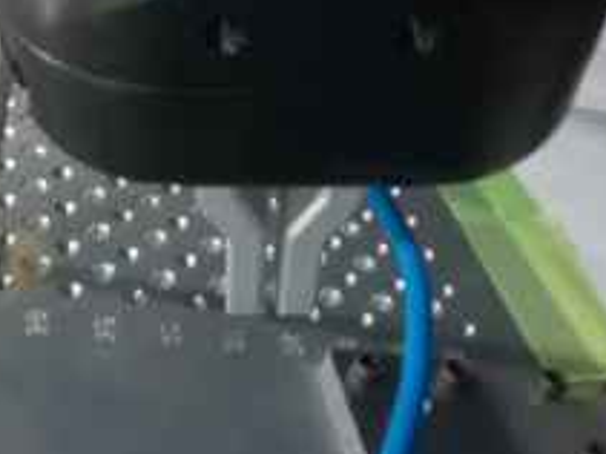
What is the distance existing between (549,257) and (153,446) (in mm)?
212

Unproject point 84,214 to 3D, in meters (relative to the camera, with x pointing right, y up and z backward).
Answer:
(-0.073, 0.004, -0.287)

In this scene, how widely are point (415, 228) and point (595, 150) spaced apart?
176mm

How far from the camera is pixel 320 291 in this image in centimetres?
30.1

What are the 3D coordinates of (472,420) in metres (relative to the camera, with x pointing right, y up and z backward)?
(0.051, -0.059, -0.272)

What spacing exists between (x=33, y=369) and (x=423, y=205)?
19.4 cm

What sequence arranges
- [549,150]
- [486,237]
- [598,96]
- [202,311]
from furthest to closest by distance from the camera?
[598,96] → [549,150] → [486,237] → [202,311]

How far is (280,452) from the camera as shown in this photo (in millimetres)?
238

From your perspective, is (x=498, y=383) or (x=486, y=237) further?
(x=486, y=237)

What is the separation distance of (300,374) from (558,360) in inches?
4.14

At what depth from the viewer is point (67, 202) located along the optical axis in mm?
289

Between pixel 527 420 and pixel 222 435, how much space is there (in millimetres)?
106

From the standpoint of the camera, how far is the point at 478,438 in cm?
26.8

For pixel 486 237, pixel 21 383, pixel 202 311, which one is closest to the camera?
pixel 21 383

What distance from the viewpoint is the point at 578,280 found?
1.210 ft

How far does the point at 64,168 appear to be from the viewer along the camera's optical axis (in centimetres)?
30.3

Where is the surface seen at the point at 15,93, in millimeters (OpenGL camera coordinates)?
(-110, 51, -327)

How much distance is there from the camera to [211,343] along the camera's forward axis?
261 millimetres

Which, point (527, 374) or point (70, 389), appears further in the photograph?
point (527, 374)

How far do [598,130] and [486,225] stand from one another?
169 millimetres

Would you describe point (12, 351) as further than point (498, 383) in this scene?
No

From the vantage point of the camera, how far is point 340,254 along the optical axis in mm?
323

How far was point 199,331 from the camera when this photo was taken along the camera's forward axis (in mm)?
264
